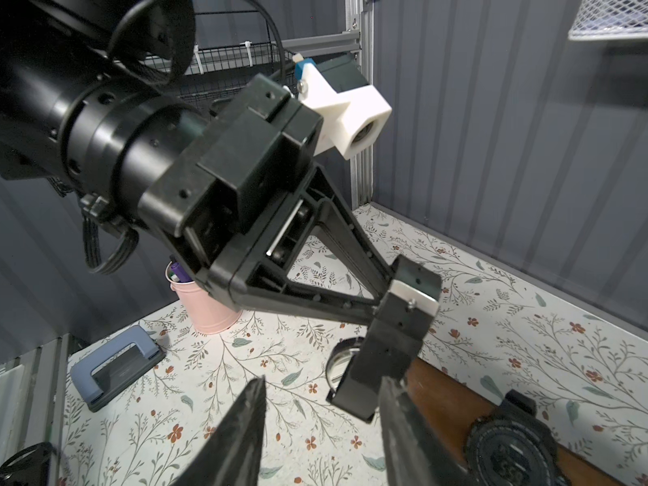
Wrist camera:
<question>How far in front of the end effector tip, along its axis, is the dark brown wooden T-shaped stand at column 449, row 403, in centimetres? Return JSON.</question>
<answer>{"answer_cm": 7.3}</answer>
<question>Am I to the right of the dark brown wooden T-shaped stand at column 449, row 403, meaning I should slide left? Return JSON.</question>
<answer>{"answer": false}</answer>
